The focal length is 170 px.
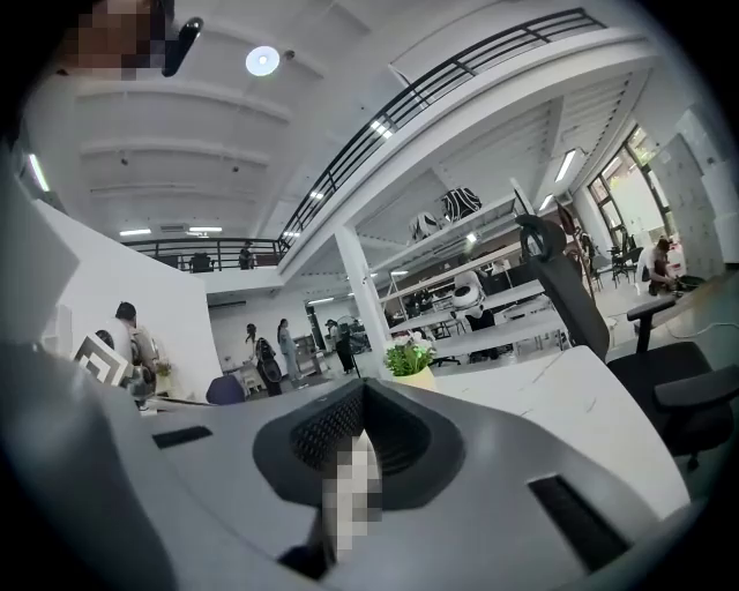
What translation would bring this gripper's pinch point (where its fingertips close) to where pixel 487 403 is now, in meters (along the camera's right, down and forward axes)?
(0.254, 0.178, 0.184)

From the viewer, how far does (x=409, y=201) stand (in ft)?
8.30

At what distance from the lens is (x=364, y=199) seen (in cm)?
203.2

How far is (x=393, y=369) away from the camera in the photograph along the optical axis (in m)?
0.48

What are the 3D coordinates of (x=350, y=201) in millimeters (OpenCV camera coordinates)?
(-263, -1244, 2186)

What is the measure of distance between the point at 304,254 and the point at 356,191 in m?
1.57

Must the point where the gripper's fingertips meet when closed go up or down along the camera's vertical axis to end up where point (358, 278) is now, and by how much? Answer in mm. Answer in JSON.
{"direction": "up", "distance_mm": 249}

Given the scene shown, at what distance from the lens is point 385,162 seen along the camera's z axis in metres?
1.75

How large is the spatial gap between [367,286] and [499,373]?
1.96 meters

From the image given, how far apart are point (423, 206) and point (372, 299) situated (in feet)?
6.23

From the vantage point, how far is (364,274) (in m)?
2.31

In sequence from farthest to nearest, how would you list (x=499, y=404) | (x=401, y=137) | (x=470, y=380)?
(x=401, y=137)
(x=470, y=380)
(x=499, y=404)

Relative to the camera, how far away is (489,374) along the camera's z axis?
1.289 ft

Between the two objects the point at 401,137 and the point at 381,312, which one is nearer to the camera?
the point at 401,137

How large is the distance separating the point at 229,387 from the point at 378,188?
272.8cm

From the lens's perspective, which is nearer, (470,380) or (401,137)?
(470,380)

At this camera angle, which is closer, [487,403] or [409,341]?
[487,403]

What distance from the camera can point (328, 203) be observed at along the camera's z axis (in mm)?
2351

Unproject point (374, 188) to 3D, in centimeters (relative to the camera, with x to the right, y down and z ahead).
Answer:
(5.6, -126.0, 191.1)

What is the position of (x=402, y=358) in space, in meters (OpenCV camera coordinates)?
(0.088, 0.176, 0.454)

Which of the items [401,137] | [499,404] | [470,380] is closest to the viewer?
[499,404]

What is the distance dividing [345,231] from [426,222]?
3.710 ft

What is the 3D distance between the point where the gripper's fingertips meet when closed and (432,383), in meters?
0.42

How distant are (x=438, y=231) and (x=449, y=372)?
6.433 feet

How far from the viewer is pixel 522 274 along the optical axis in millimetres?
1751

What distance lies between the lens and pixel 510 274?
184.1 cm
